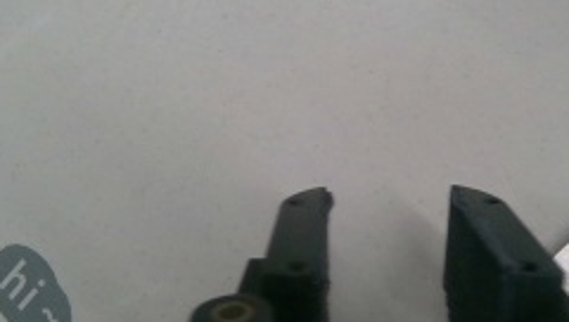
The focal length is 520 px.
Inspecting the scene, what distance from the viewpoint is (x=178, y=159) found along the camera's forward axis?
0.15 metres

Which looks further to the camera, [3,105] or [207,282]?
[3,105]

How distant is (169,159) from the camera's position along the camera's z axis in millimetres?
149

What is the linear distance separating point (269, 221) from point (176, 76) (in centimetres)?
5.1

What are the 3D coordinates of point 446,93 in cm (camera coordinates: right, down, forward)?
(4.3, -1.8, 13.3)

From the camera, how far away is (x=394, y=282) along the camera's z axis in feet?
0.41

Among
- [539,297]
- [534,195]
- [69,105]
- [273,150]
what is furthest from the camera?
[69,105]

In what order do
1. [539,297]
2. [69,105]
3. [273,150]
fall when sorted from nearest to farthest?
[539,297] → [273,150] → [69,105]

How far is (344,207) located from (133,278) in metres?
0.06

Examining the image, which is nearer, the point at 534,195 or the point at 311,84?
the point at 534,195

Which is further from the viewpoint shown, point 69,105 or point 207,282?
point 69,105

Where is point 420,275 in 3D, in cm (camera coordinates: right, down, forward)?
(3.4, 2.8, 12.3)

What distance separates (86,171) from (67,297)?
36 millimetres

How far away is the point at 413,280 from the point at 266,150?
0.05 m

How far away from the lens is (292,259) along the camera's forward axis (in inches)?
3.05

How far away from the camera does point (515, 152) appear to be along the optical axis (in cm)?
12.5

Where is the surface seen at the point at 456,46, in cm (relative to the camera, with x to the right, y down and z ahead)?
(4.6, -3.1, 13.6)

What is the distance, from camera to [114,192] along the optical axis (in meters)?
0.15

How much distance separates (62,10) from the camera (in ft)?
0.56

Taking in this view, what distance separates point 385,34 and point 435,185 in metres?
0.04

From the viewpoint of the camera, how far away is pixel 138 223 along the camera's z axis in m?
0.15

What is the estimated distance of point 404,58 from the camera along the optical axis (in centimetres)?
13.9
